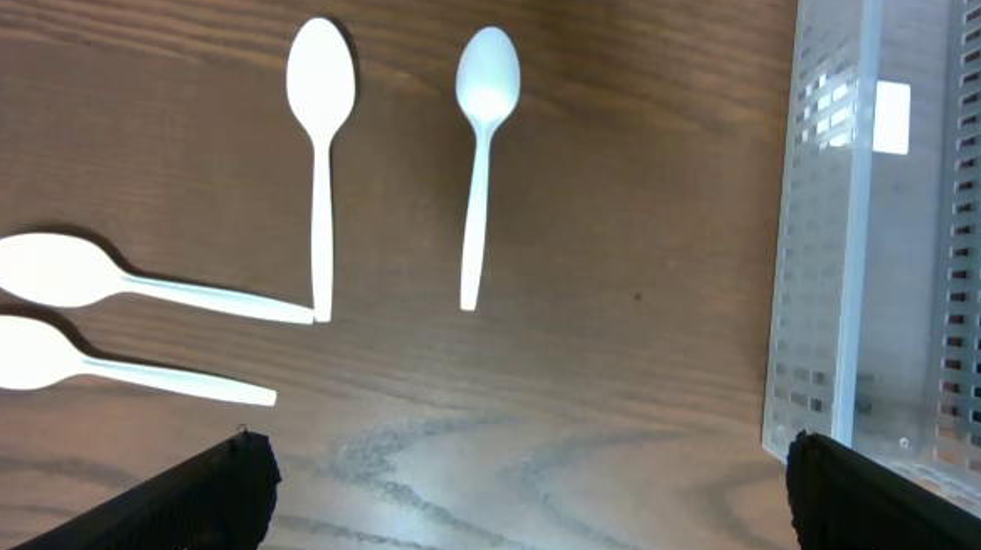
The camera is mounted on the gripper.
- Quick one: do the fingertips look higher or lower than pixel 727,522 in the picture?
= higher
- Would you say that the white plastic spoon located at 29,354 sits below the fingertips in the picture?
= no
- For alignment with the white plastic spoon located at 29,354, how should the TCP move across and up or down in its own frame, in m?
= left: 0.266, down: 0.096
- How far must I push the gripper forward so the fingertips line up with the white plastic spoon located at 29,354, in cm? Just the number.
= 16.9
